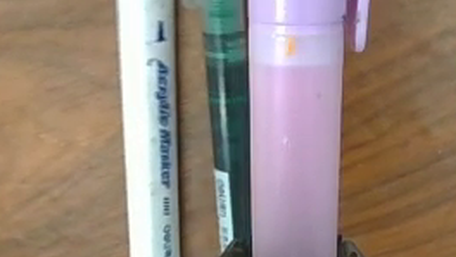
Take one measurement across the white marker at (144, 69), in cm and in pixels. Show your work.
Actual size ~ 1.3 cm
Opposite edges: (120, 70), (175, 68)
Apparent size = sqrt((175 - 120)**2 + (70 - 68)**2) = 55 px
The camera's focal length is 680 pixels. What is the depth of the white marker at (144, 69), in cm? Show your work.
Depth = focal length * actual size / apparent size = 680 * 1.3 / 55 = 16.1 cm
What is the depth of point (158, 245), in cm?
17.7
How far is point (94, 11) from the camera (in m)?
0.161
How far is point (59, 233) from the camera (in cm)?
18.8
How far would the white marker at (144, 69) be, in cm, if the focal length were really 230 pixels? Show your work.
Depth = focal length * actual size / apparent size = 230 * 1.3 / 55 = 5.4 cm
